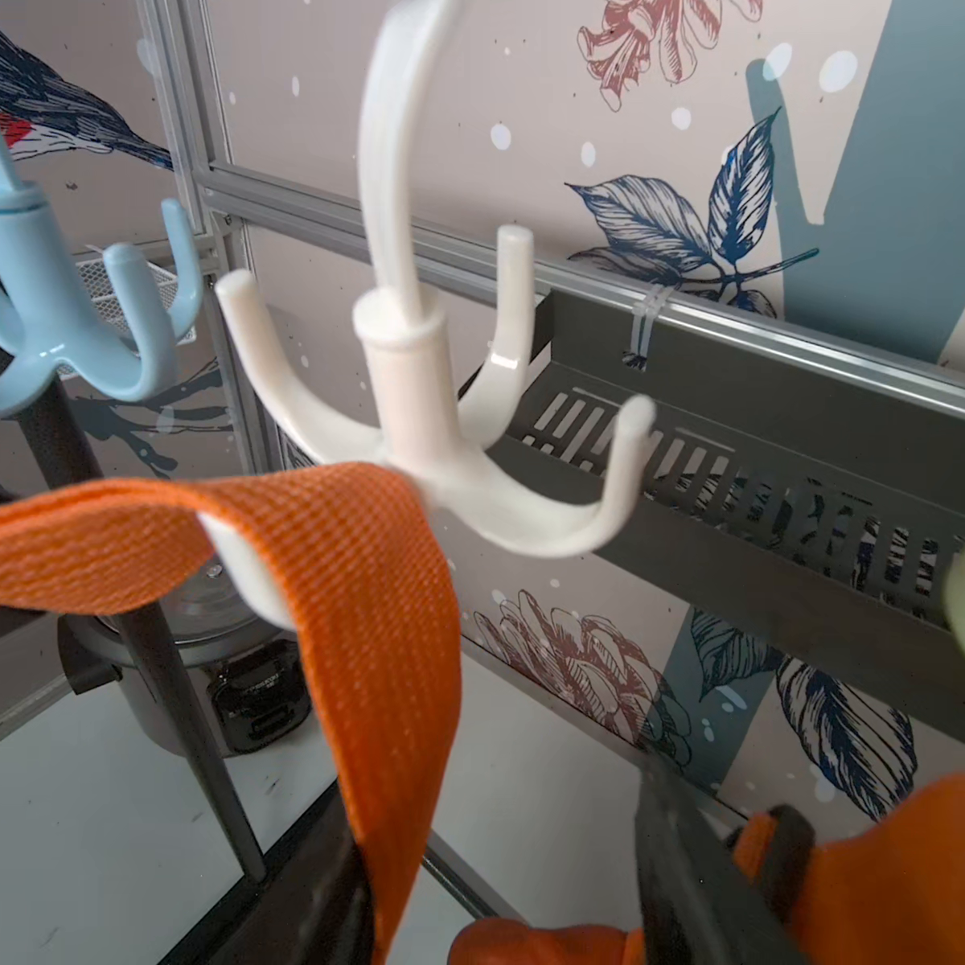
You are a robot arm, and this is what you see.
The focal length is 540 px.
If I want the jaws centered on the light-blue hook at pixel (41, 319) vertically in the wrist view, how far up or down do I go, in cm?
Up: 6.0 cm
Sideways move to line up with the light-blue hook at pixel (41, 319), please. I need it in cm.
Left: 12.0 cm
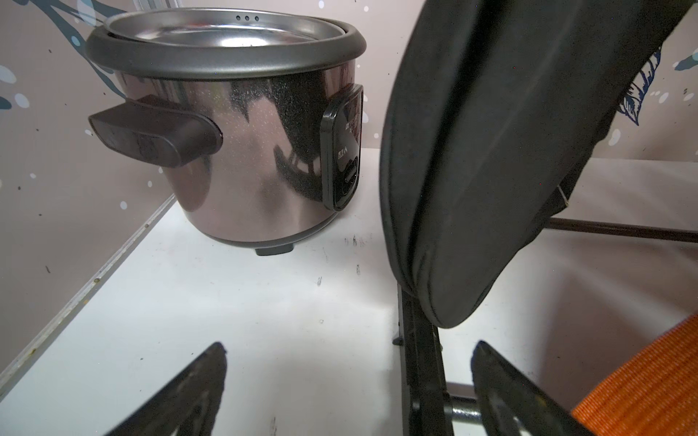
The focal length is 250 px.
If I want the jaws centered on the pot at pixel (241, 109) vertically in the wrist view, how far up or down do I go, in cm?
Up: 7.3 cm
Sideways move to line up with the steel lid at pixel (316, 46), please. I need it in cm.
Left: 2.0 cm
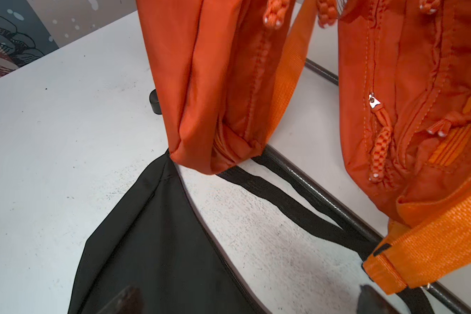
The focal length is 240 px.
Sideways move to line up with the strap at pixel (343, 236), please. I need it in cm.
Right: 10.6 cm
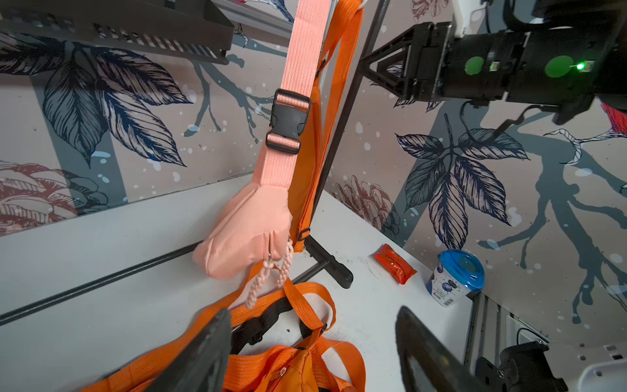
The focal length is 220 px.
Sideways move to line up with the orange bag at pixel (345, 26), please. I need it in cm.
Right: 3.9 cm
